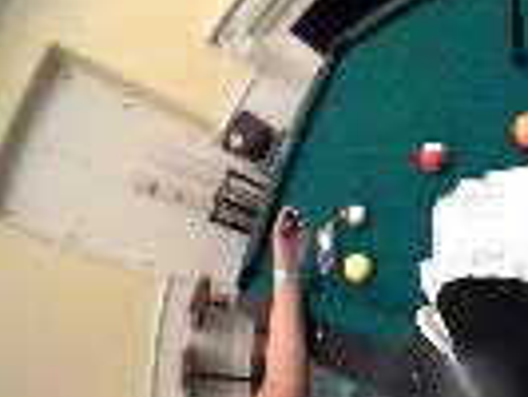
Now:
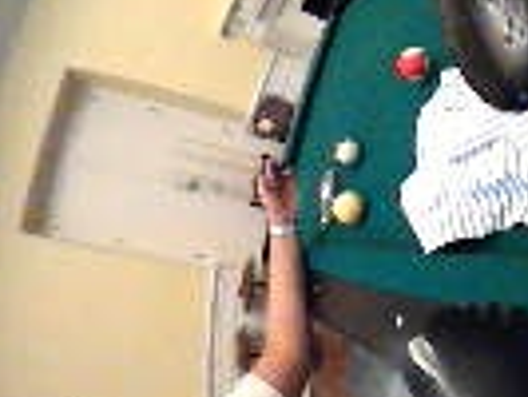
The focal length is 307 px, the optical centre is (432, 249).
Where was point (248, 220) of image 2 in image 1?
[203, 233]
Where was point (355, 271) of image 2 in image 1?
[358, 325]
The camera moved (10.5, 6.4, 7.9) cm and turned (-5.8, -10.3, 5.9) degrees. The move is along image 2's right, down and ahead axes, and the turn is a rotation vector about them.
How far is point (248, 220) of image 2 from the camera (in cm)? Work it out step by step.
Same point in image 1: (203, 233)
Lens distortion: too large to triangulate
Estimated depth ≈ 255.7 cm
